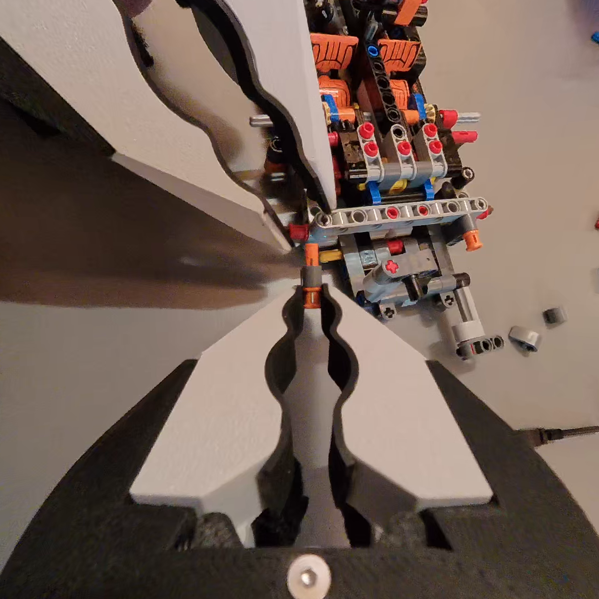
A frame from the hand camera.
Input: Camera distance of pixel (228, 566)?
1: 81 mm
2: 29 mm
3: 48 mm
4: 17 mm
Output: 3
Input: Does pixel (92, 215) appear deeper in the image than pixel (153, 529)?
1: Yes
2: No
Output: 1
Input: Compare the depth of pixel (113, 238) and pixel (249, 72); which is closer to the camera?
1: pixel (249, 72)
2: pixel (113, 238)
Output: 1
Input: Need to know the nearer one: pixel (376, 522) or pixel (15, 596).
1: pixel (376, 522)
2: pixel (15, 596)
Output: 2
